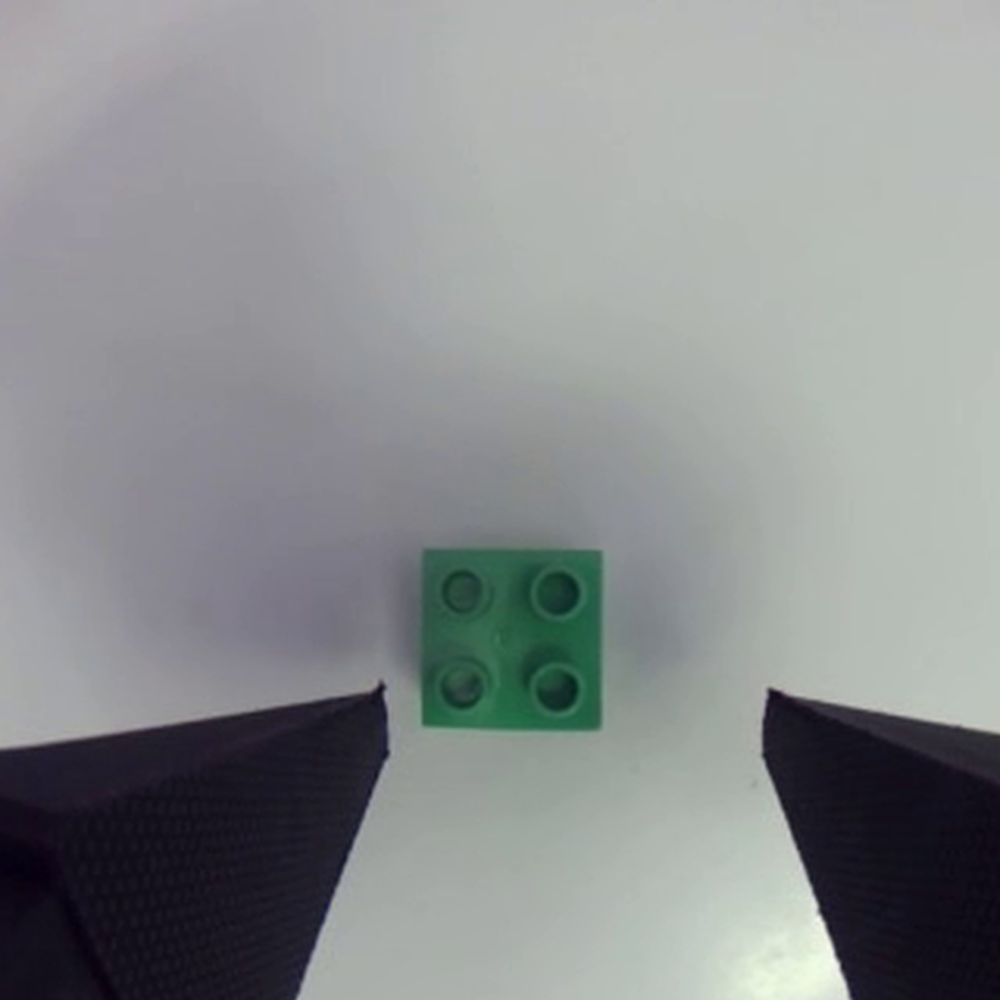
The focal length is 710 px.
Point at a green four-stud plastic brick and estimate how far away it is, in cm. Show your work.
Pixel: (514, 639)
Opposite edges: (420, 639), (601, 639)
Apparent size = 601 - 420 = 181 px
Physical size ~ 3.1 cm
Distance from the camera = focal length * physical size / apparent size = 710 * 3.1 / 181 = 12.2 cm
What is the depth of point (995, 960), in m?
0.049
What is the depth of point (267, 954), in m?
0.066
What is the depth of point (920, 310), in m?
0.150
